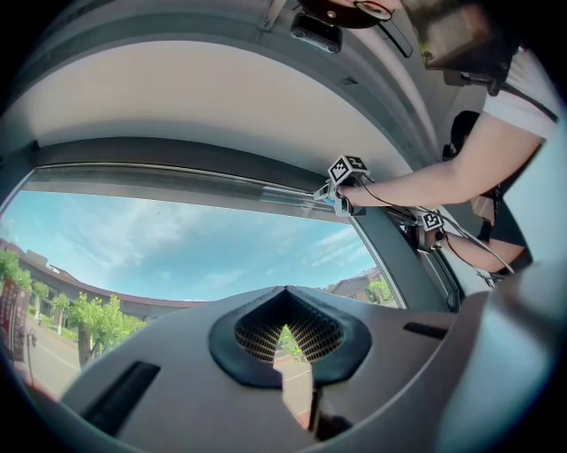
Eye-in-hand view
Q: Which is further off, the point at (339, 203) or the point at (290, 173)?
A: the point at (290, 173)
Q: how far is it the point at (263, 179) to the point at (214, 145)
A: 0.198 meters
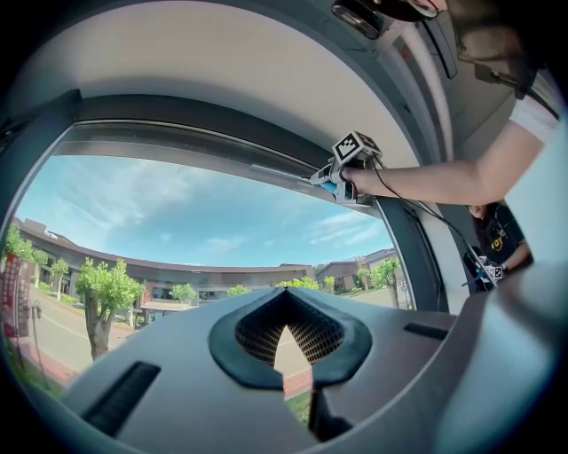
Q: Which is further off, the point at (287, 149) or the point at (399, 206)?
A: the point at (399, 206)
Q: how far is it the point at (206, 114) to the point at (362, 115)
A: 0.525 meters
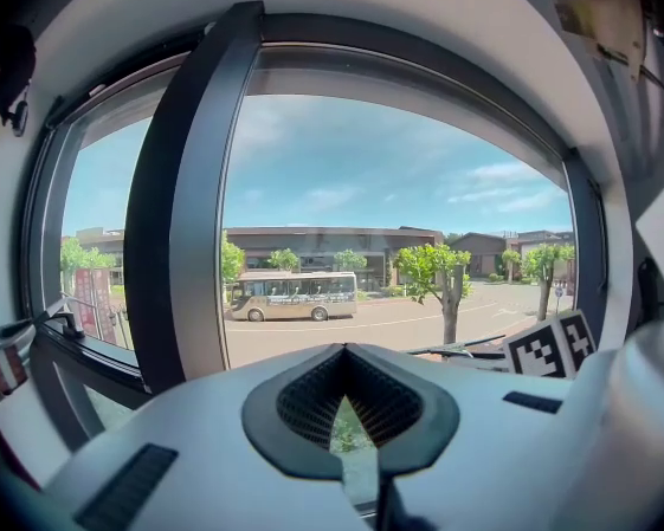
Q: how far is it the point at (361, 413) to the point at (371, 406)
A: 0.016 meters
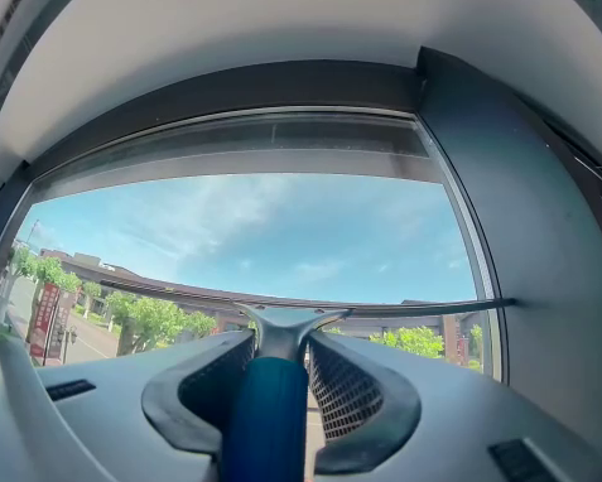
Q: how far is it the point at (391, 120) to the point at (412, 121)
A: 0.039 meters
